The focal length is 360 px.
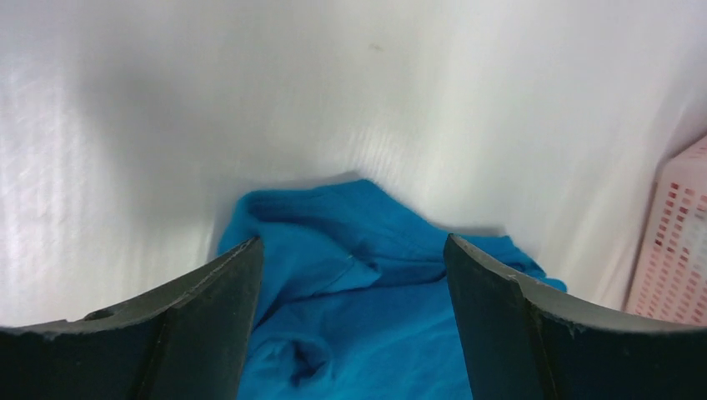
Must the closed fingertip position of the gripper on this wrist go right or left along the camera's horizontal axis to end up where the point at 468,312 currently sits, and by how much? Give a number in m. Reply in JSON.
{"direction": "right", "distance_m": 0.038}

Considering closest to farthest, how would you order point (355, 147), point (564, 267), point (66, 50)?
1. point (66, 50)
2. point (355, 147)
3. point (564, 267)

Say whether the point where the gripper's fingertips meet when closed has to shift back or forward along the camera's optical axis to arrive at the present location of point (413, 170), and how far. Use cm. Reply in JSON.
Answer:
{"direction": "forward", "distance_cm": 4.7}

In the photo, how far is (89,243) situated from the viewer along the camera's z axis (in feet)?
0.431

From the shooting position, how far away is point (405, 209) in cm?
20.2

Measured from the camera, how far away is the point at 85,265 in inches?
5.25

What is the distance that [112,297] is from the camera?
0.468ft

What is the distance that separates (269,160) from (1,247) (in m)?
0.094

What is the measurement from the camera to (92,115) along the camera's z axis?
0.117 m

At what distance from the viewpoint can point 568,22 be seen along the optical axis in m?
0.213

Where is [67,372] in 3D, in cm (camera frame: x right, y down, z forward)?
(-4.2, 2.4, 5.1)

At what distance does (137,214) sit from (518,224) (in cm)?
24.5

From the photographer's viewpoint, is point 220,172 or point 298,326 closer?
point 220,172

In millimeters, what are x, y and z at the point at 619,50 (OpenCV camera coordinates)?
(181, -106, 249)

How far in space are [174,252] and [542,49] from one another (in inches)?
8.81

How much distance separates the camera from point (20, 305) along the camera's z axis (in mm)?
128

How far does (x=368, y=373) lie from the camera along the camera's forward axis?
242 millimetres

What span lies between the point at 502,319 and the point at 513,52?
6.49 inches

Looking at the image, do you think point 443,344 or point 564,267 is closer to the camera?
point 443,344

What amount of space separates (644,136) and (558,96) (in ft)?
0.488

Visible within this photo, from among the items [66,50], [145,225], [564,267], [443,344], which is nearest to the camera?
[66,50]

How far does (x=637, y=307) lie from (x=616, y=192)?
8.00 inches

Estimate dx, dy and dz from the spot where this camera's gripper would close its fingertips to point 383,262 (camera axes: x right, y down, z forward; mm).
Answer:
(15, 16, 56)

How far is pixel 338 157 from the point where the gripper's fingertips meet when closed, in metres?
0.045

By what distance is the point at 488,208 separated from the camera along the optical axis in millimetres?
244

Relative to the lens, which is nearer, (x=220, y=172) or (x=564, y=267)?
(x=220, y=172)

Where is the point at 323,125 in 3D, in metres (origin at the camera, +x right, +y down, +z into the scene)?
(-0.016, -0.034, 0.160)
